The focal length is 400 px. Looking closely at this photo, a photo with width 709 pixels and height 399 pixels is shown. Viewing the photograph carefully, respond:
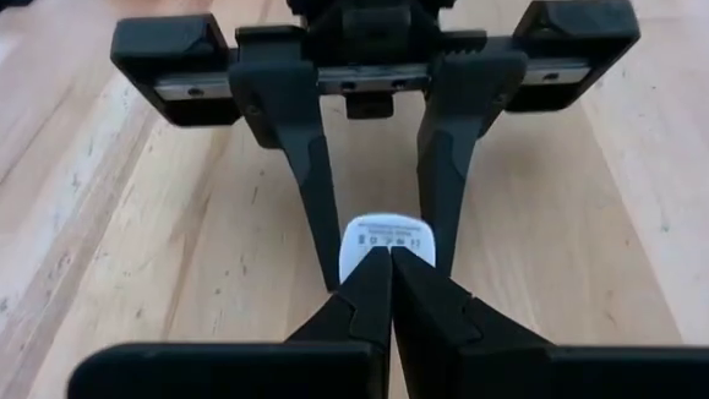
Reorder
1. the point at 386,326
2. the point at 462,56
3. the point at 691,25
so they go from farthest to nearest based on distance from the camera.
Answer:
1. the point at 691,25
2. the point at 462,56
3. the point at 386,326

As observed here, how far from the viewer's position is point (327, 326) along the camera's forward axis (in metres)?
0.063

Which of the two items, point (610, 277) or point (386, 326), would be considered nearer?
point (386, 326)

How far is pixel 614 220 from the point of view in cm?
16.7

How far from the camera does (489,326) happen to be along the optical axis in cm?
6.3

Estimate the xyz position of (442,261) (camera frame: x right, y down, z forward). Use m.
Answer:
(0.029, 0.020, 0.131)

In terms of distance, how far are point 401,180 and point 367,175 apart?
16mm

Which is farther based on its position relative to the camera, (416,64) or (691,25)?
(691,25)

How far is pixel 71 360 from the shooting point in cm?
15.1

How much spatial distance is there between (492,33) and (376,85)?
13.5 cm

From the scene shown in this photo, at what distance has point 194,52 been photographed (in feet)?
0.453

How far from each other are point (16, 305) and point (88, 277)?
0.099ft

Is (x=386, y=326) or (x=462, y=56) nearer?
(x=386, y=326)

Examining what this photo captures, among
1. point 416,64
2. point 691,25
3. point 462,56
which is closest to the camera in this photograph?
point 462,56

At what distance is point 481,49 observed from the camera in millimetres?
148

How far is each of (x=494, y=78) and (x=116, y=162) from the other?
19.2cm

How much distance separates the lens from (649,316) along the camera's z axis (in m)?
0.144

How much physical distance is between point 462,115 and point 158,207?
146 mm

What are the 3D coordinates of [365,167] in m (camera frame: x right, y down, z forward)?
(0.005, -0.016, 0.195)

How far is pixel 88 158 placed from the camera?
0.214m

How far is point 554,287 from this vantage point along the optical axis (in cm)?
15.3

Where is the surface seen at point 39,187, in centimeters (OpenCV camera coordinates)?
(-16.5, -0.6, 20.4)

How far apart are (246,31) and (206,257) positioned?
0.095m
